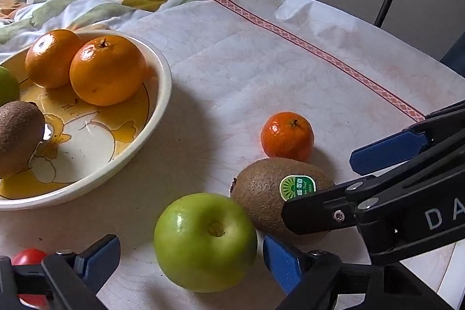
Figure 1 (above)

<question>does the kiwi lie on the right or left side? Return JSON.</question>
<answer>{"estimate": "left"}</answer>
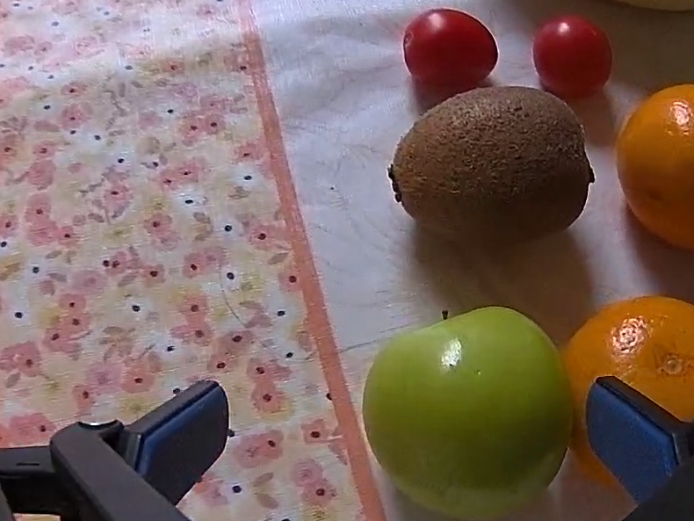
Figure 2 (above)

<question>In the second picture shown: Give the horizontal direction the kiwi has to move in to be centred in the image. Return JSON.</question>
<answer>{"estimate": "left"}</answer>
